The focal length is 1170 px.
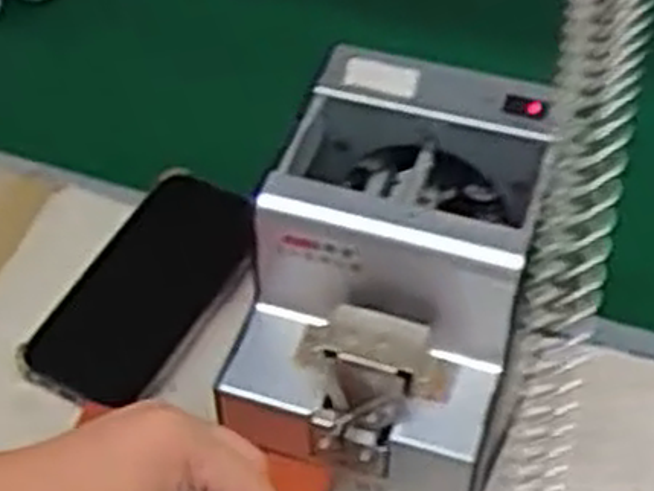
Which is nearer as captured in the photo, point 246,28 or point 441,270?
point 441,270

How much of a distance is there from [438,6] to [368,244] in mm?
725

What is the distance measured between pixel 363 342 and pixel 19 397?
0.767 ft

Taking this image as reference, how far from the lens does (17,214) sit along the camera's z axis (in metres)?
0.773

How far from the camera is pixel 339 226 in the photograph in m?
0.531

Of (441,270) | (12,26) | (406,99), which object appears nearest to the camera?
(441,270)

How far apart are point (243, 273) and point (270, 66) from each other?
330 millimetres

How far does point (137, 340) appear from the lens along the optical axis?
735 millimetres

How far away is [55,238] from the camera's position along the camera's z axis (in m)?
0.752

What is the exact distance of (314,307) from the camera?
56.5 centimetres

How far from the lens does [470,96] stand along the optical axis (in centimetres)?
57.0

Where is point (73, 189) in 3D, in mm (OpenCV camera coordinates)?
(-165, -36, 760)

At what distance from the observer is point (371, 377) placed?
0.534 m

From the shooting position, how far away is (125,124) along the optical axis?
98.9 cm

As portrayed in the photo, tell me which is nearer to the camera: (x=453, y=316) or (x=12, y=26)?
(x=453, y=316)

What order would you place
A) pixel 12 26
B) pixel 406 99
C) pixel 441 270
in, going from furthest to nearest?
pixel 12 26 > pixel 406 99 > pixel 441 270

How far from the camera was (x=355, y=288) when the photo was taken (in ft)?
1.792

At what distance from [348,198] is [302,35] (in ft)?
1.422

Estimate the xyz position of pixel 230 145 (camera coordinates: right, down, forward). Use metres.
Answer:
(-0.082, -0.085, 0.999)

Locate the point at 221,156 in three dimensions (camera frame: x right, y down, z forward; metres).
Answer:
(-0.090, -0.076, 1.002)

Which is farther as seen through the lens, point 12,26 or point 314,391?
point 12,26

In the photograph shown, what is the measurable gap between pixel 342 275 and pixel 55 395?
0.209 metres

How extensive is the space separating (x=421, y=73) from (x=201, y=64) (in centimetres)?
42.5
